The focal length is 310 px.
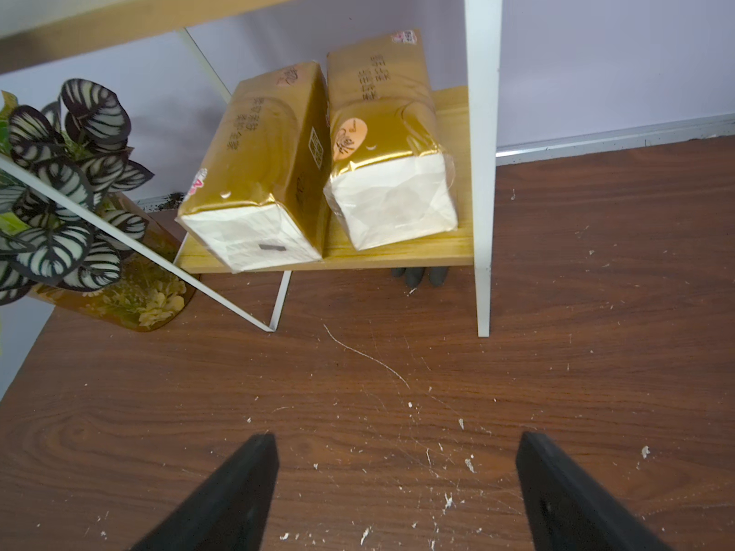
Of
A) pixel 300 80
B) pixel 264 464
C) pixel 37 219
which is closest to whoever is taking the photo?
pixel 264 464

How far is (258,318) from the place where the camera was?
0.47m

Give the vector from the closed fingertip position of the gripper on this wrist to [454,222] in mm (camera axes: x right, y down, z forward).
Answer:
(60, -88, 135)

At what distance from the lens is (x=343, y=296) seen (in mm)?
446

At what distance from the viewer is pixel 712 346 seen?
29.1 centimetres

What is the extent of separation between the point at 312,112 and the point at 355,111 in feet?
0.22

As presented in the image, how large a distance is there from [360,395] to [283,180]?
0.26 metres

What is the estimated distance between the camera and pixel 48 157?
11.10 inches

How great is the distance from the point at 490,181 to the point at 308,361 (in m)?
0.33

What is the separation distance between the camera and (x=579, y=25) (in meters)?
0.35

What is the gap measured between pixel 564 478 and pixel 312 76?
0.973 feet

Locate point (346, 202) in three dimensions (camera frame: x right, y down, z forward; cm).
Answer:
(-1.3, -4.5, 20.7)

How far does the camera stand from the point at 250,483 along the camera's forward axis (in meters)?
0.08

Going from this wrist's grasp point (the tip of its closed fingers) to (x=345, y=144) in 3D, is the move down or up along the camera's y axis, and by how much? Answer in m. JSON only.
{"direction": "up", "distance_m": 0.128}

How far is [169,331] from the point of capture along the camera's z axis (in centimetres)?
51.3

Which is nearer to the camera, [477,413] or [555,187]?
[477,413]

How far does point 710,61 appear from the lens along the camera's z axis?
358 mm

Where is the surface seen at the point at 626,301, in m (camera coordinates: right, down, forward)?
(0.295, 0.027, 0.333)

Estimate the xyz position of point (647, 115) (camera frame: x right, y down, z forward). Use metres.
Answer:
(0.404, -0.216, 0.422)

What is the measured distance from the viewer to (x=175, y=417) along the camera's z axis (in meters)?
0.43

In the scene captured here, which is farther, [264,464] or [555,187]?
[555,187]

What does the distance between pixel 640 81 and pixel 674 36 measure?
50 millimetres

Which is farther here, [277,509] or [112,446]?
[112,446]

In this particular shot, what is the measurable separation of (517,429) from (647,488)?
0.11m

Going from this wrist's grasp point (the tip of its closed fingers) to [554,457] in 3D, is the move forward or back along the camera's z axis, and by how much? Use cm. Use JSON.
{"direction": "back", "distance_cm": 1.7}

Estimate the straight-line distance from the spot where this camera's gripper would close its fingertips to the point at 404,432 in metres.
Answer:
0.27

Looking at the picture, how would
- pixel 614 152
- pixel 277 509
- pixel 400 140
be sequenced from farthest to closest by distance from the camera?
1. pixel 614 152
2. pixel 277 509
3. pixel 400 140
